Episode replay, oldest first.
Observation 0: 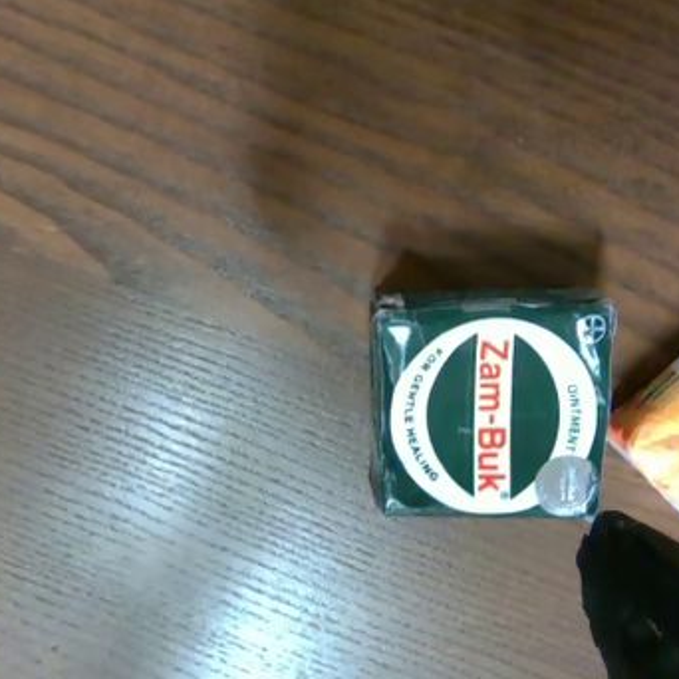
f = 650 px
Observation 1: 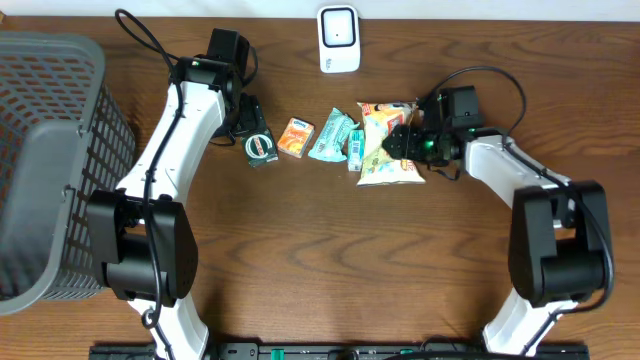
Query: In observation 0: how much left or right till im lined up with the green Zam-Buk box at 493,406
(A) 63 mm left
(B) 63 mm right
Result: (B)
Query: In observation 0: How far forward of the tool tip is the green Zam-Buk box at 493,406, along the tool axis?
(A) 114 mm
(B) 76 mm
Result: (B)
